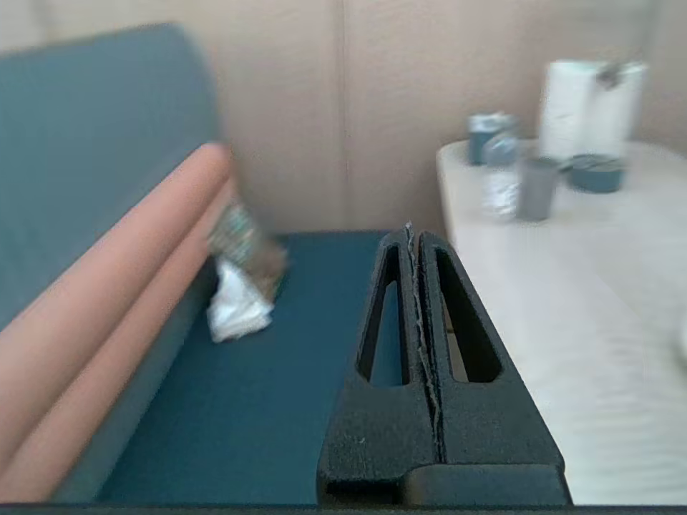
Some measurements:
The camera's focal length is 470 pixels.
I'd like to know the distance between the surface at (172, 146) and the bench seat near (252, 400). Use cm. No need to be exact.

~58 cm.

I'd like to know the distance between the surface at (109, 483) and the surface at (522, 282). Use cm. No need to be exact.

~74 cm.

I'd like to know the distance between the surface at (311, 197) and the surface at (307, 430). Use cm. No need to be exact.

~83 cm.

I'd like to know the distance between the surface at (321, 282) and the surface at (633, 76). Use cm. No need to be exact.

~87 cm.

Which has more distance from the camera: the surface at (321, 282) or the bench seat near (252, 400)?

The surface at (321, 282).

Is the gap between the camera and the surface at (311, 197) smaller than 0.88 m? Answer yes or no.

No.

